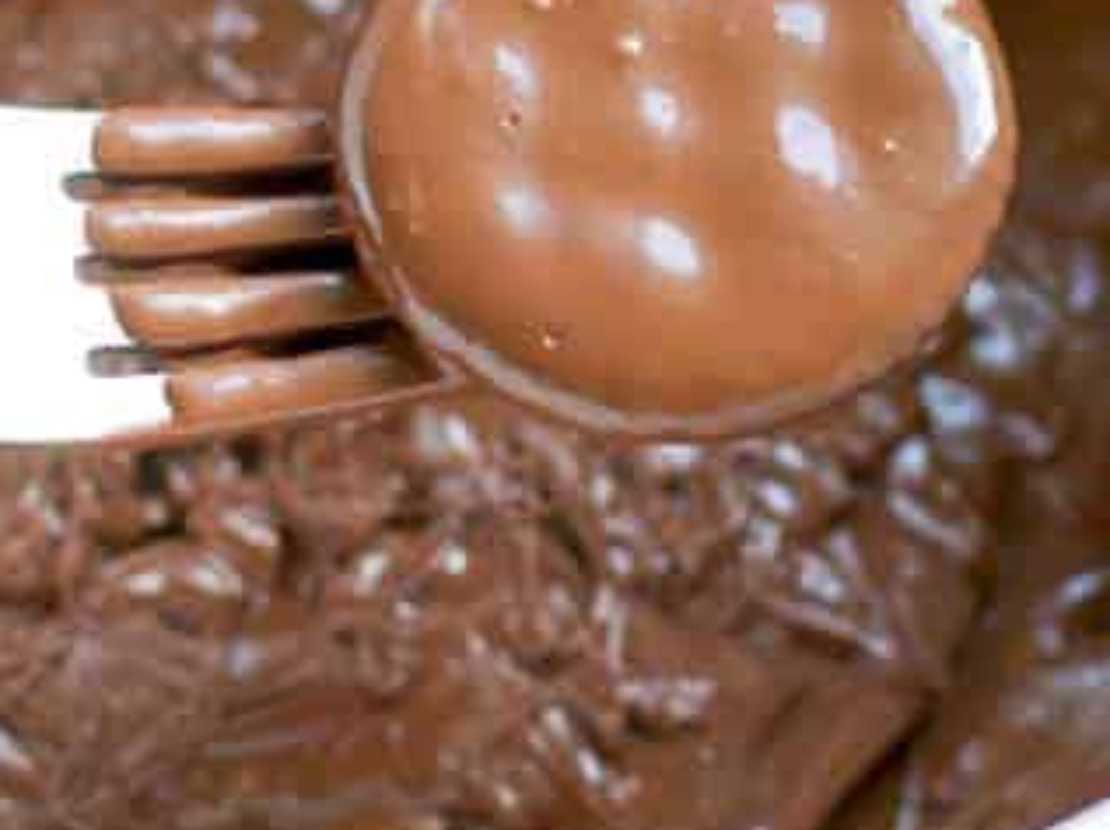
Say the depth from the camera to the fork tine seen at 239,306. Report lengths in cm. 42
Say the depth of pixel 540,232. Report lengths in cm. 41
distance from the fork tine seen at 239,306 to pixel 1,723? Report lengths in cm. 6
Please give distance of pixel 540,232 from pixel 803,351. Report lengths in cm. 2
